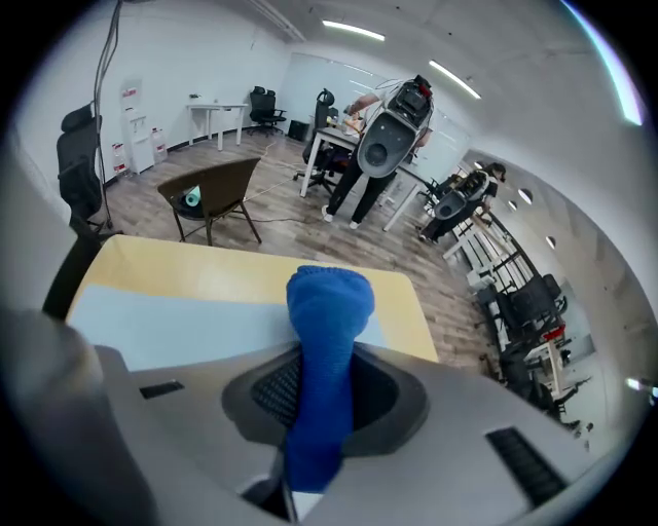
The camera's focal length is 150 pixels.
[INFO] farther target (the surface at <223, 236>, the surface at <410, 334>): the surface at <223, 236>
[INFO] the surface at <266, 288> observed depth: 20 centimetres
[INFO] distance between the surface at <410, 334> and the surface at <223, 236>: 131 centimetres
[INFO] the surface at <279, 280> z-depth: 21 centimetres
